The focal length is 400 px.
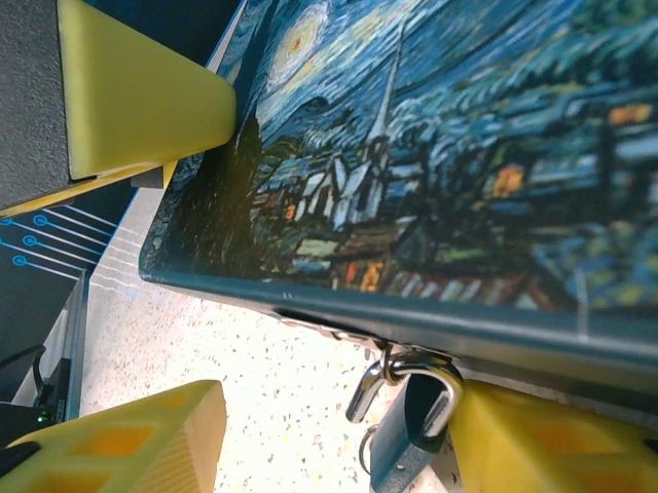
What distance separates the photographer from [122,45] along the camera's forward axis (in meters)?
0.082

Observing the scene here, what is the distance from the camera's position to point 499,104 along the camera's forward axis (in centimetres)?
4.1

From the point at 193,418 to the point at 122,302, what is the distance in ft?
1.257

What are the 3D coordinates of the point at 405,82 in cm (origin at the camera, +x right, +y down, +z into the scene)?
(1.0, -2.3, 5.5)

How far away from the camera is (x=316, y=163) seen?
0.065 metres

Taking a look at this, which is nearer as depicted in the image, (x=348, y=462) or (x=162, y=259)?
(x=162, y=259)

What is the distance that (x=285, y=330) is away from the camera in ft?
0.600

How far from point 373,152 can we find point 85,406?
0.418 meters

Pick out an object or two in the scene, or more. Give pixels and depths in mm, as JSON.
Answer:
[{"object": "padlock", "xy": [409, 416], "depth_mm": 80}]

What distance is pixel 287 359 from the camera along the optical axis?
0.571ft

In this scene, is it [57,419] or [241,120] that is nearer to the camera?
[241,120]

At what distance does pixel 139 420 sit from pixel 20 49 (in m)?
0.074

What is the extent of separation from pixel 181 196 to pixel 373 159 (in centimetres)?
7.9

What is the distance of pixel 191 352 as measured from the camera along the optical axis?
9.64 inches

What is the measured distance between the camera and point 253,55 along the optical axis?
4.48 inches

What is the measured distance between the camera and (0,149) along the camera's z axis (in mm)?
81

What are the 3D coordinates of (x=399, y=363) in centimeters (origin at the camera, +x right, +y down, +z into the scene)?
(1.3, 2.1, 7.5)

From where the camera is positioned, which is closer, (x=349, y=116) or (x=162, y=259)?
(x=349, y=116)
